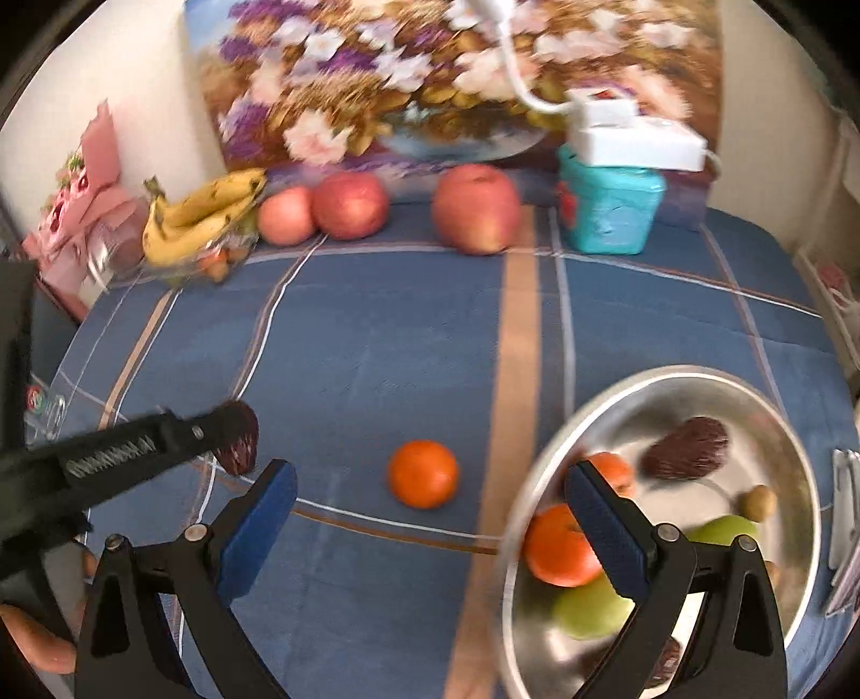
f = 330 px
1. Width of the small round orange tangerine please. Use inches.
1.4 inches
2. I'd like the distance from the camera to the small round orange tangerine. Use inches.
6.0 inches
